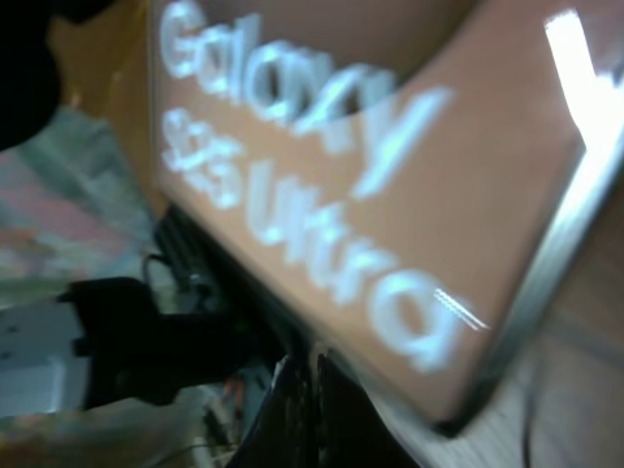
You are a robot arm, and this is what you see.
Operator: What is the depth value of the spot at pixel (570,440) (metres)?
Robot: 0.24 m
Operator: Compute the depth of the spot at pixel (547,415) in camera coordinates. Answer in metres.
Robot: 0.25 m
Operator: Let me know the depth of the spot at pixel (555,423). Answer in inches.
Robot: 10 in
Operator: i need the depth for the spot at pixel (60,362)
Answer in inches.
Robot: 10 in
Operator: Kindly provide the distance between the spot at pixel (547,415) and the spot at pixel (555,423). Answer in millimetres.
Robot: 5 mm
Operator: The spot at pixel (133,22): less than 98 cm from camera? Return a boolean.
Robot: True
